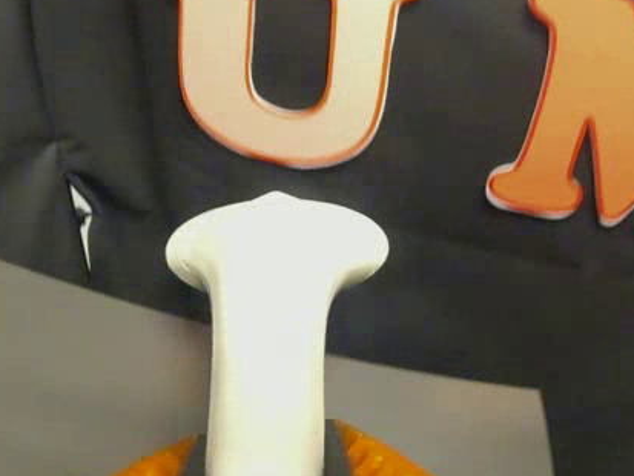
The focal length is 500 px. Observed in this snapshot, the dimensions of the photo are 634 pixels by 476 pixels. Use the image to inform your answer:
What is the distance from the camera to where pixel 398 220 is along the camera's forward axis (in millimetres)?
640

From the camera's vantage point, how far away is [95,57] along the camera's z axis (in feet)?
2.070

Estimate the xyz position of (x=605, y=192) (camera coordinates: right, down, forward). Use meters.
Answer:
(0.349, -0.058, 0.533)

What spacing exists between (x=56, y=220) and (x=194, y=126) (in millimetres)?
294

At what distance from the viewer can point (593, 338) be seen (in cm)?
57.2

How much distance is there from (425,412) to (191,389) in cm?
12.9

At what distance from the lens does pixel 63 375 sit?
243 mm

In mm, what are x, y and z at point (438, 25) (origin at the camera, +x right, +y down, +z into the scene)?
(146, -278, 522)

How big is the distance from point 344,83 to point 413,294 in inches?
12.17

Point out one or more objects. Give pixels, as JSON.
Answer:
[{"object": "white garment steamer", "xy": [264, 383]}]

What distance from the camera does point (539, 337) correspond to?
0.597 m

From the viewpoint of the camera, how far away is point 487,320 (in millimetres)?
608

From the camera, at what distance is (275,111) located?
61.3 centimetres

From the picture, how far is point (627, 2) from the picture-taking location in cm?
43.0

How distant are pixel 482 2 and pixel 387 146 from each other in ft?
0.770

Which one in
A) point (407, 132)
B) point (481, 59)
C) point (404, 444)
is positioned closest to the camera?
point (404, 444)

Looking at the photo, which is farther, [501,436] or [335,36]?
[335,36]

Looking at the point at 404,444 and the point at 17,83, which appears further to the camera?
the point at 17,83
